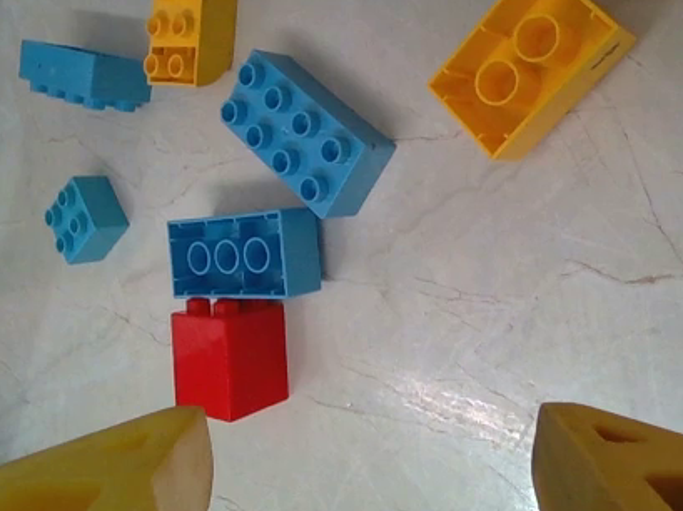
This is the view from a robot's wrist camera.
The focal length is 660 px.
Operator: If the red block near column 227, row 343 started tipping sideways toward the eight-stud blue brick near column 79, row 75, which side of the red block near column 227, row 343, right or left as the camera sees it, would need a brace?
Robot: Left.
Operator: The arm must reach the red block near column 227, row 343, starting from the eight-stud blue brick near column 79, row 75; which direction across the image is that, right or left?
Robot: Right.
